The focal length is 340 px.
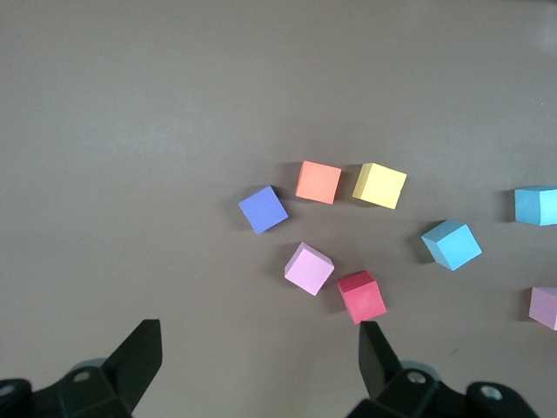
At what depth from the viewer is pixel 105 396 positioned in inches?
3.59

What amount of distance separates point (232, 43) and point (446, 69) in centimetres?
38.3

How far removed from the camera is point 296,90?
1.949 ft

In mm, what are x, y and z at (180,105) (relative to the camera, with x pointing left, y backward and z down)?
(177, -590, -188)

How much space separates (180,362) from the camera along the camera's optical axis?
645 mm

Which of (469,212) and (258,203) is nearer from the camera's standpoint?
(258,203)

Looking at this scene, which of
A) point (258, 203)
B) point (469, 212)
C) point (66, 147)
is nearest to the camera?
point (258, 203)

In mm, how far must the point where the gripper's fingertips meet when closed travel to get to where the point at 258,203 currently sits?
398

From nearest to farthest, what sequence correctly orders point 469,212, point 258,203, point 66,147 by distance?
1. point 258,203
2. point 66,147
3. point 469,212

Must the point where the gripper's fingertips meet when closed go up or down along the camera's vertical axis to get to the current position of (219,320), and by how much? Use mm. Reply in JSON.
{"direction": "down", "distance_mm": 141}

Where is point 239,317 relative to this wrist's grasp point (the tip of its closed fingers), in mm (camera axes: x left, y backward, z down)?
(68, -474, 136)

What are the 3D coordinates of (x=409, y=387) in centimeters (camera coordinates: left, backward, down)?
(-3.8, -10.0, 5.3)

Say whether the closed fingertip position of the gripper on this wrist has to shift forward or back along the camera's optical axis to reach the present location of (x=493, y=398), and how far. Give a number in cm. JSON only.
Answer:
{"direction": "back", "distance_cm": 7.1}

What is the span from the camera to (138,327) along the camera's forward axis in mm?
140

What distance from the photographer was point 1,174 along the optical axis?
594mm

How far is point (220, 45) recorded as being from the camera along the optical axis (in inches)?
22.88

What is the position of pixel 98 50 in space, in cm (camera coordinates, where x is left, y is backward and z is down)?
(31.4, -57.6, -27.9)

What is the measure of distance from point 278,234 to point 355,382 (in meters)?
0.334

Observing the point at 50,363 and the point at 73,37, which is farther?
the point at 50,363

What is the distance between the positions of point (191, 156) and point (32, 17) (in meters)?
0.347

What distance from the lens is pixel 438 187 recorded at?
0.624m

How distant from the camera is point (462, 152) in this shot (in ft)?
2.027

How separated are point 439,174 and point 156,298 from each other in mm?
574

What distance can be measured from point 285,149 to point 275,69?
140mm

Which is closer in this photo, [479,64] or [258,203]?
[258,203]

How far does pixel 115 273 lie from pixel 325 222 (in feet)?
1.309

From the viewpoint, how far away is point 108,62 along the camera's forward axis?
22.76 inches
